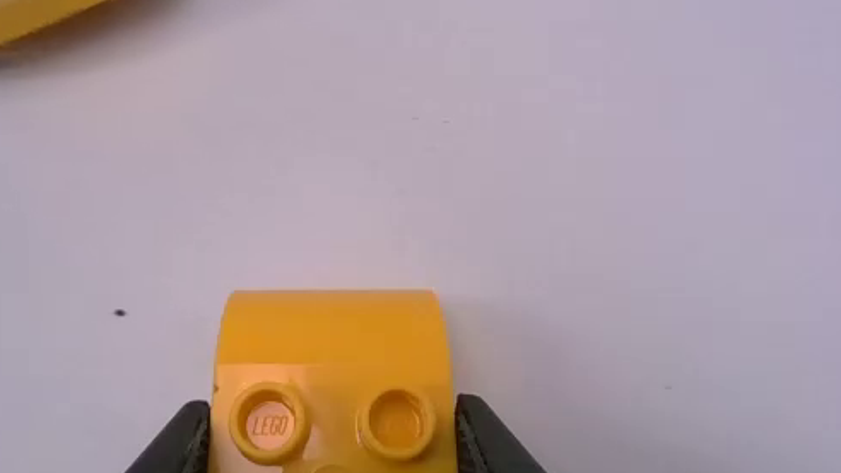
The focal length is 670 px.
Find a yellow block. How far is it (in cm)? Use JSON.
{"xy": [332, 458], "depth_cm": 8.5}
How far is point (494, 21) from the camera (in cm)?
14.4
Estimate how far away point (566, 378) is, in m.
0.109
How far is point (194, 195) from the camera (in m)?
0.133
